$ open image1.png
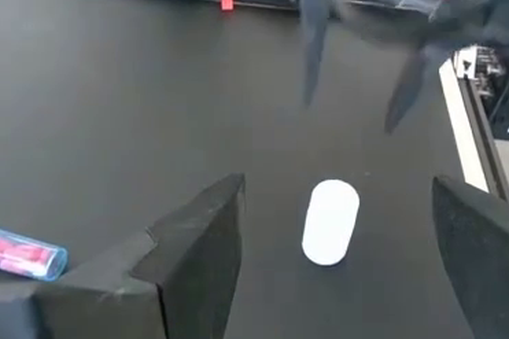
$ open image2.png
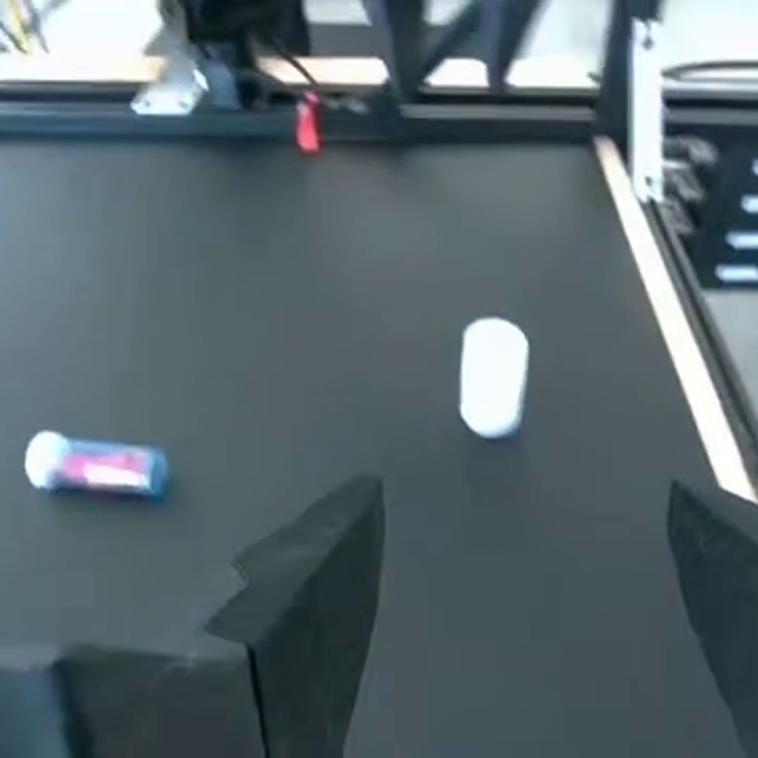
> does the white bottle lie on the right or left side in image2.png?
right
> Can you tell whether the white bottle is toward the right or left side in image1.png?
right
